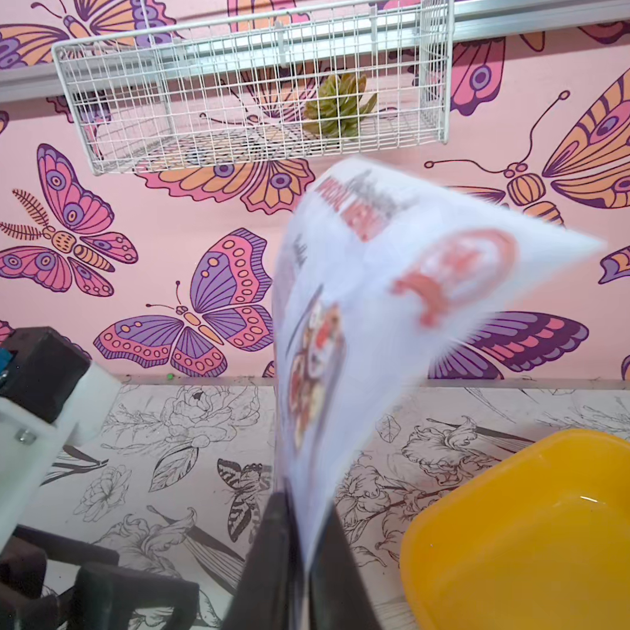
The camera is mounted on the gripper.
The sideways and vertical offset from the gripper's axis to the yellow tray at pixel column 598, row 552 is 25.8 cm to the right and 25.5 cm down.
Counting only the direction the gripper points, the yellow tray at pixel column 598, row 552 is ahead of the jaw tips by 15.1 cm.
